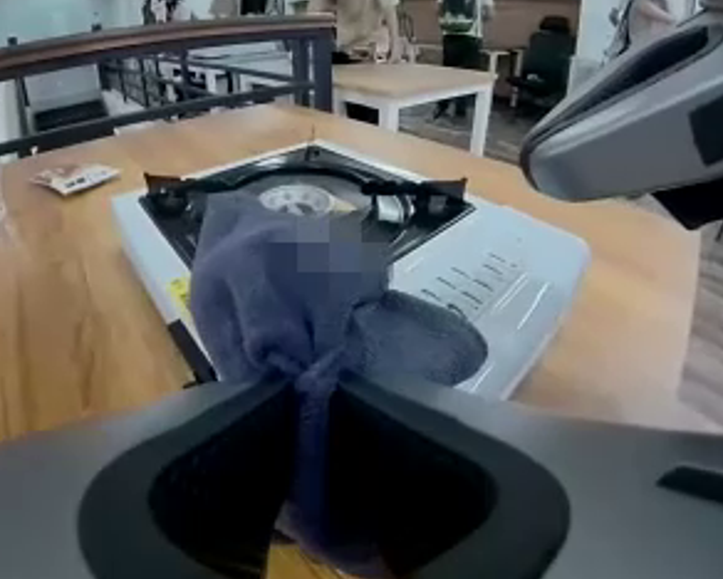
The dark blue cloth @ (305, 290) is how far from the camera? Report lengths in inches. approximately 4.5 in
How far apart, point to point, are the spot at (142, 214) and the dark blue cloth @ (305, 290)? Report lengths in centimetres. approximately 23.3 cm
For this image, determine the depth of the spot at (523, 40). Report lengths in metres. approximately 3.402 m
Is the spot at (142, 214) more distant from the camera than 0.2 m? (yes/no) yes
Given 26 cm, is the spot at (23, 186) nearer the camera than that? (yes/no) no
